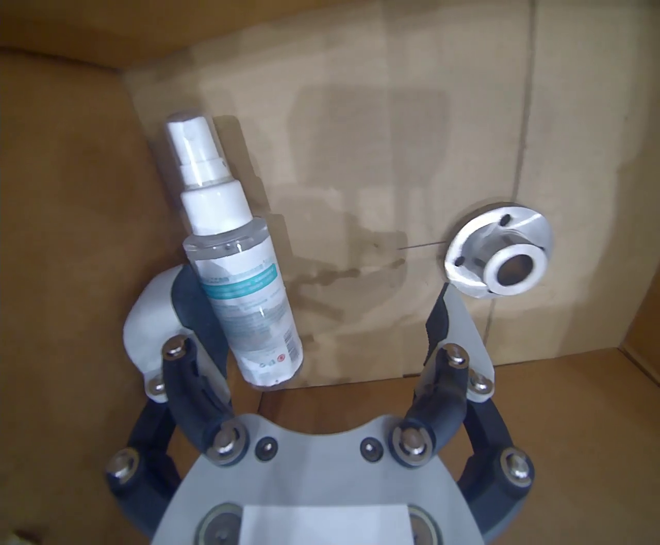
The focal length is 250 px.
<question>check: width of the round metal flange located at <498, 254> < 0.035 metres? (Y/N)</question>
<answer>N</answer>
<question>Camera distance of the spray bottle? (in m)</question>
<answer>Approx. 0.100 metres</answer>
